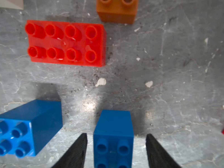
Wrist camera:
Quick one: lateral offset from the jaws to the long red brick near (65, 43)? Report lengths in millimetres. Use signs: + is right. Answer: -47
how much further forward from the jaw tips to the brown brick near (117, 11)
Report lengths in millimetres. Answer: 25
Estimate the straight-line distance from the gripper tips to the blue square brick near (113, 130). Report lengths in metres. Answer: 0.026
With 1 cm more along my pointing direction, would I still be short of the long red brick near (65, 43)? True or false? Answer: true
